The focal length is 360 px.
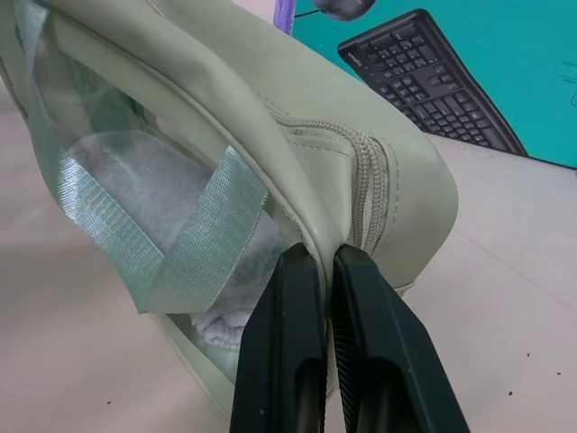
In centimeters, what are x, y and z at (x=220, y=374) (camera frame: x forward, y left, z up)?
(19.4, 3.5, -8.7)

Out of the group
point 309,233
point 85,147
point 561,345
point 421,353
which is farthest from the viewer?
point 561,345

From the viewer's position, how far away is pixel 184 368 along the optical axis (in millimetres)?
196

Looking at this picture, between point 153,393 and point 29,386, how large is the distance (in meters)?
0.061

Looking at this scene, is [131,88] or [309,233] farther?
[131,88]

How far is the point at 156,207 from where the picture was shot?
0.173m

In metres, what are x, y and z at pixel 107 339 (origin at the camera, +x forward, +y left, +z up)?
(0.199, 0.100, -0.070)

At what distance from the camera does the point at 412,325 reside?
0.218 ft

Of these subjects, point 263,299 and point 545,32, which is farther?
point 545,32

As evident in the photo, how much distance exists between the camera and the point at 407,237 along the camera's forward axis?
0.121m

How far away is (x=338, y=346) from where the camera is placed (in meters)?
0.079

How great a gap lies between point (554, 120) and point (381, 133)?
38.9 centimetres

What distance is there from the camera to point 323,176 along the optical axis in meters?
0.102

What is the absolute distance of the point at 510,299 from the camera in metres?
0.268

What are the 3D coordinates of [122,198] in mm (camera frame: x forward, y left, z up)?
(171, 78, 9)

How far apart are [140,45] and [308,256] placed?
0.268 feet

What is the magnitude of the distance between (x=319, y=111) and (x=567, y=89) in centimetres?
38.3

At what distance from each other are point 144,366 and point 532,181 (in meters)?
0.417

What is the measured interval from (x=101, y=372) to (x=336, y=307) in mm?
166

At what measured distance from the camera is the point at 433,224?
126 millimetres

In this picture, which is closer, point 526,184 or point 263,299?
point 263,299

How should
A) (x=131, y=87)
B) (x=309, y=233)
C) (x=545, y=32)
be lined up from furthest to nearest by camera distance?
(x=545, y=32) → (x=131, y=87) → (x=309, y=233)

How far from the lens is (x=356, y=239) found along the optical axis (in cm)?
10.7
